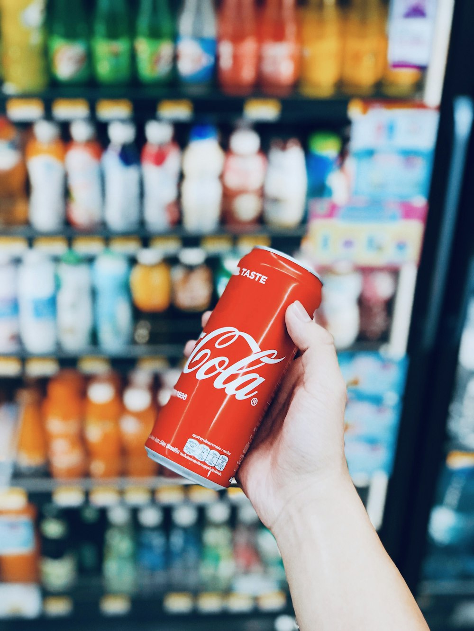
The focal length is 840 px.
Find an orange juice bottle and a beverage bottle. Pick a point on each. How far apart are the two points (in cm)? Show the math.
Orange juice bottle: at (103, 427), depth ≈ 143.8 cm
Beverage bottle: at (47, 176), depth ≈ 132.0 cm
Gap across the image ≈ 41.7 cm
Depth gap = 143.8 − 132.0 = 11.8 cm
Distance = √(gap across the image² + depth gap²) = √(41.7² + 11.8²) = 43.3 cm
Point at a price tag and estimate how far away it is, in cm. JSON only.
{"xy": [24, 109], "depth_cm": 123.7}
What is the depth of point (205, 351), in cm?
102.5
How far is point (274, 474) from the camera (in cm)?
108.9
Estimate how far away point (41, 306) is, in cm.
135.0
